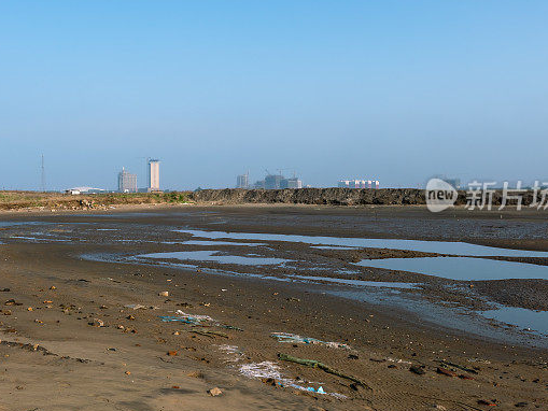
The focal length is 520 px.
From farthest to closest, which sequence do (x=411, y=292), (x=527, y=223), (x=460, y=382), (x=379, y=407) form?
1. (x=527, y=223)
2. (x=411, y=292)
3. (x=460, y=382)
4. (x=379, y=407)

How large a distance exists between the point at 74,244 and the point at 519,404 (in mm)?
21225

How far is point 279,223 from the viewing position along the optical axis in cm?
4066

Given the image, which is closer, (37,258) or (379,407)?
(379,407)

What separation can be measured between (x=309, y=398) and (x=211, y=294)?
698 cm

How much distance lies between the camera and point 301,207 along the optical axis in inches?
3004

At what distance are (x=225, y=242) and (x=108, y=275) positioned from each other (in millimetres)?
11570

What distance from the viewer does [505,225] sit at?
127 feet

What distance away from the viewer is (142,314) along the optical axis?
33.0ft

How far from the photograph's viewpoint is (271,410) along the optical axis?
218 inches

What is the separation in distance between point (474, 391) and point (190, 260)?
13.6 m

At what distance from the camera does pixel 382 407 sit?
20.6 feet

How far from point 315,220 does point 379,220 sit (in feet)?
18.0

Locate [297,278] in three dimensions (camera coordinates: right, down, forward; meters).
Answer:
(0.70, 2.21, 16.06)

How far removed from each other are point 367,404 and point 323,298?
669 cm

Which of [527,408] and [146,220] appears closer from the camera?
[527,408]

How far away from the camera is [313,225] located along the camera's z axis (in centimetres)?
3860

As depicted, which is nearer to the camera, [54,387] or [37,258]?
[54,387]

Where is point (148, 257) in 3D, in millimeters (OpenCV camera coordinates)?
(-4939, 2052, 20190)

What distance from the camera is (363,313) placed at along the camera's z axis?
455 inches

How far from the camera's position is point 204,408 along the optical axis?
5.30m

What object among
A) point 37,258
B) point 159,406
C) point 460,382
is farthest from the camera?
point 37,258

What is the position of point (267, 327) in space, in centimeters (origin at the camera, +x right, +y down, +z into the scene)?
(-13, 229, 986)
